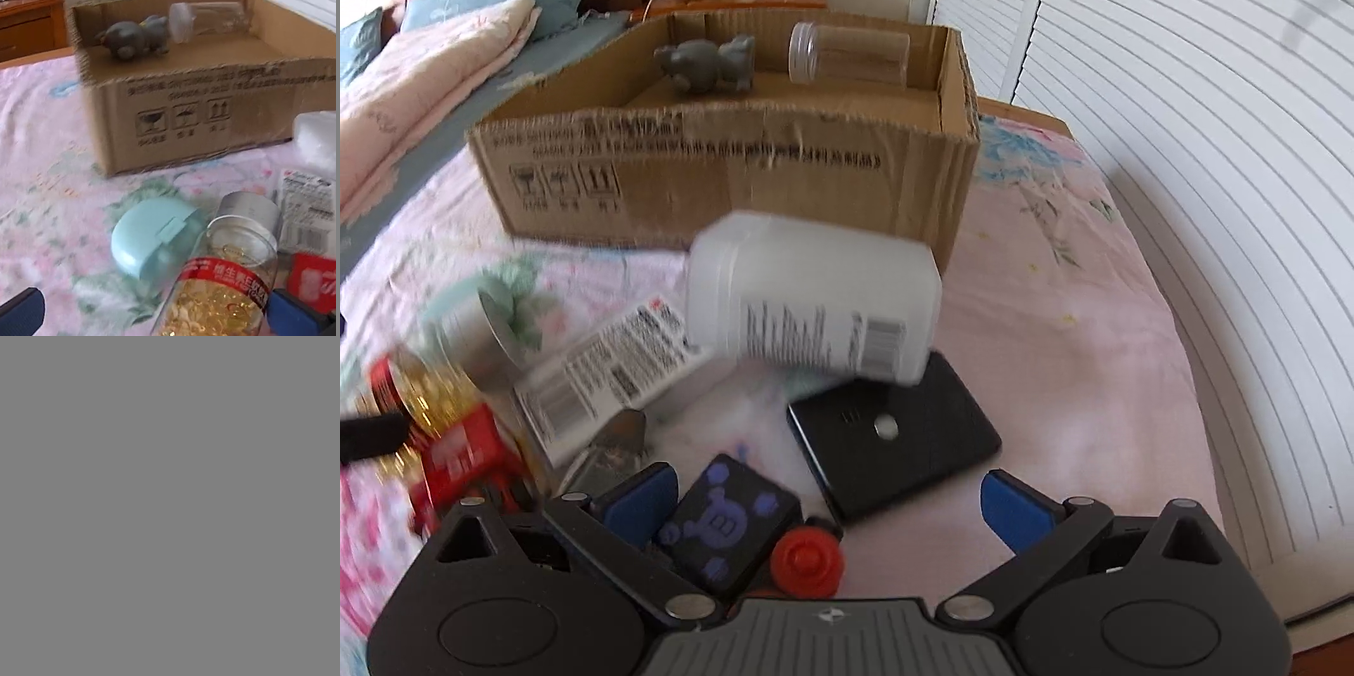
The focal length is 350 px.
Using depth, how far is the pale green round case at (x=150, y=236) from point (x=174, y=149)? Give it in cm. Roughly is fine.
8 cm
Which is at a greater distance from the camera, the pale green round case at (x=150, y=236) or point (x=147, y=30)?
Point (x=147, y=30)
Say the depth of point (x=83, y=246). Give it in cm. Roughly is fine.
20 cm
